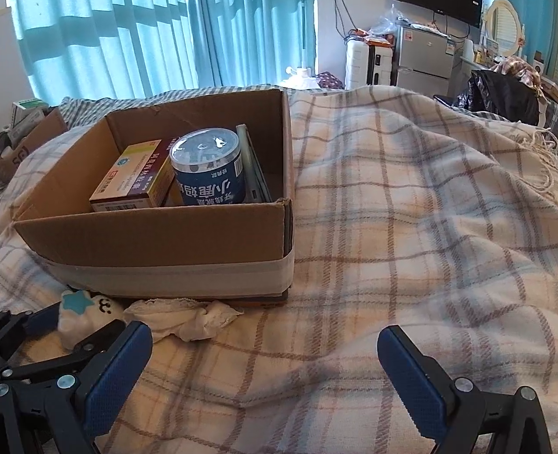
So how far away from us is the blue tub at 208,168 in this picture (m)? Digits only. 0.201
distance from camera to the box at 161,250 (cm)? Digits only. 15.3
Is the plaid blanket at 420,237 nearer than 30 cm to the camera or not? yes
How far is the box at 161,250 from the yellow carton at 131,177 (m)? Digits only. 0.126
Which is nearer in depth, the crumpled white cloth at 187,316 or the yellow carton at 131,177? crumpled white cloth
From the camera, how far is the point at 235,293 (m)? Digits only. 0.188
